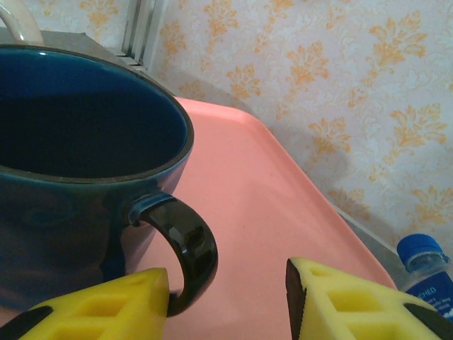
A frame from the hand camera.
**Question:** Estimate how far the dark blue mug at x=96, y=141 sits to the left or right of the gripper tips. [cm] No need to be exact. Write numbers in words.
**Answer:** Left by seven centimetres

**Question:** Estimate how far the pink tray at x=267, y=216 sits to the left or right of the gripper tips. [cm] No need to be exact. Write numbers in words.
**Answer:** Right by three centimetres

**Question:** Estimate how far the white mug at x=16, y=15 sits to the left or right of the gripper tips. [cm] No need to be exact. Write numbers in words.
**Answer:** Left by ten centimetres

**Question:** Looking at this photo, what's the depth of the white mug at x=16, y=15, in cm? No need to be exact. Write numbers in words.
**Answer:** Thirteen centimetres

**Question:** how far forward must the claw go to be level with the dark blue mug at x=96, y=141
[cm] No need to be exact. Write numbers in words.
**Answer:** Six centimetres

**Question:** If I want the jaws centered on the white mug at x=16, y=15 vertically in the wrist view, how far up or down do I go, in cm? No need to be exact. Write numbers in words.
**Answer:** Up by eight centimetres

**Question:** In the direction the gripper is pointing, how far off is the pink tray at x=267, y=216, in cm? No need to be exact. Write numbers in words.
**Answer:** Twelve centimetres

